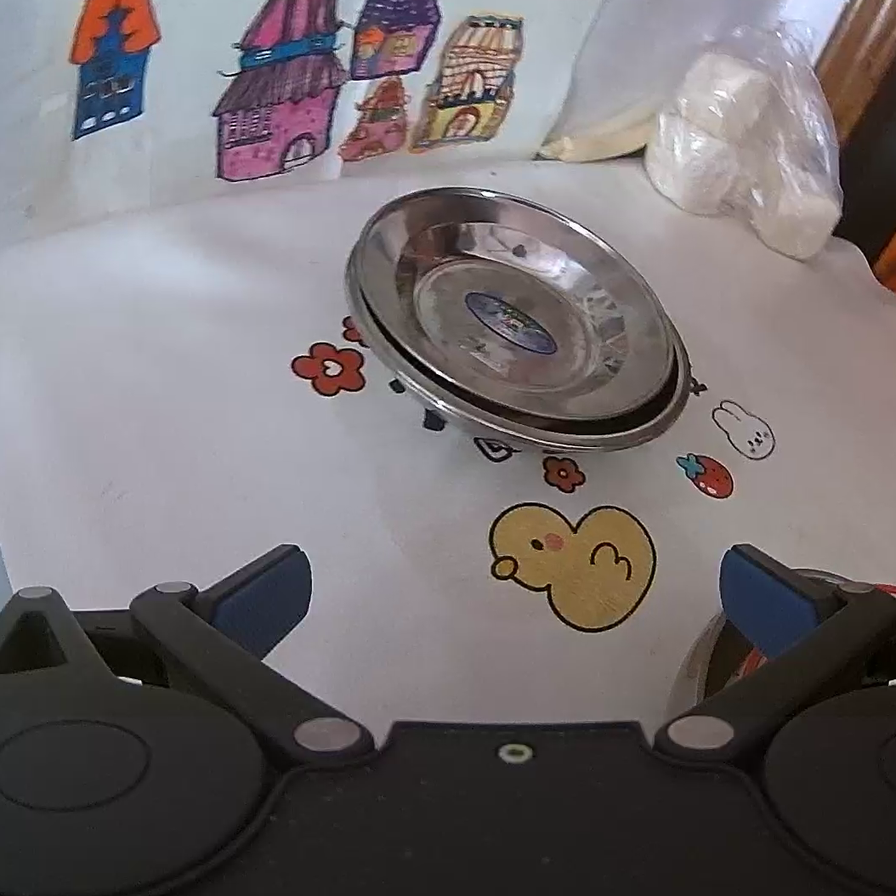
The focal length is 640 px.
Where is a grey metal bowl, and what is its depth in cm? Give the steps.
Pixel: (506, 301)
Edges: (359, 238), (672, 371)
Size in the image = sqrt((672 - 359)^2 + (371 - 238)^2) = 340 px
Actual size ≈ 15.9 cm
Distance from the camera = focal length * actual size / size in the image = 640 * 15.9 / 340 = 29.9 cm
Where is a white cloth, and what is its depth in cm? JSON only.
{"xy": [151, 439], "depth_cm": 20.6}
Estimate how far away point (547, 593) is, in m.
0.223
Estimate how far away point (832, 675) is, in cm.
6.6
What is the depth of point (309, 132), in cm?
33.4
